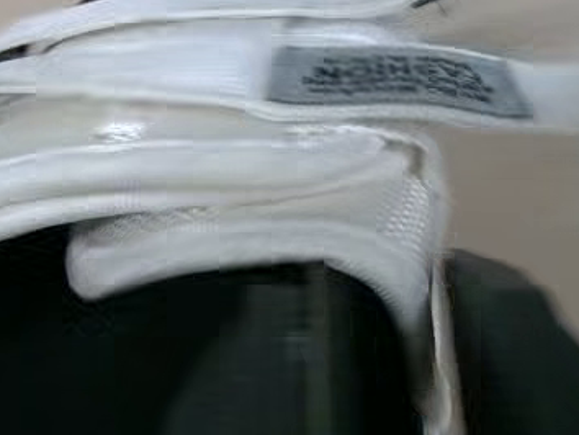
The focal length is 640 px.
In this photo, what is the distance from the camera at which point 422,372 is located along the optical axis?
9.0 centimetres

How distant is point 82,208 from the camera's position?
99 mm

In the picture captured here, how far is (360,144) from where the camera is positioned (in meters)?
0.095

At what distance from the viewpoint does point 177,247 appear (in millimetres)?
93

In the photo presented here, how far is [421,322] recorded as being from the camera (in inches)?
3.57

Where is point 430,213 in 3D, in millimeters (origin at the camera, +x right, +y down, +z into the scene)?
(22, -1, 99)

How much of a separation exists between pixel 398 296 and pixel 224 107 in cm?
4.0

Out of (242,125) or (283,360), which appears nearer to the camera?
(283,360)

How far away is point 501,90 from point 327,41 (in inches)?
1.36

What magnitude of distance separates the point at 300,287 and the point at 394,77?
2.03 inches

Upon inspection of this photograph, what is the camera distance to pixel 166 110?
0.343 ft

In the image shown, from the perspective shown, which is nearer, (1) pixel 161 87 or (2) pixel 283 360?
(2) pixel 283 360

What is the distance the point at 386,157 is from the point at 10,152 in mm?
63

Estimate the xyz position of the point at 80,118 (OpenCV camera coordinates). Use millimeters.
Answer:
(-34, -17, 107)

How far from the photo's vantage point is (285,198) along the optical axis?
9.2 cm

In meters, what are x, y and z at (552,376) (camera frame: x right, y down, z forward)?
(0.028, 0.017, 0.066)

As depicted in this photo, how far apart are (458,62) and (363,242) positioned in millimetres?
53

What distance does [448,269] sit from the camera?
0.089 meters

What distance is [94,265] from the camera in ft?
0.330
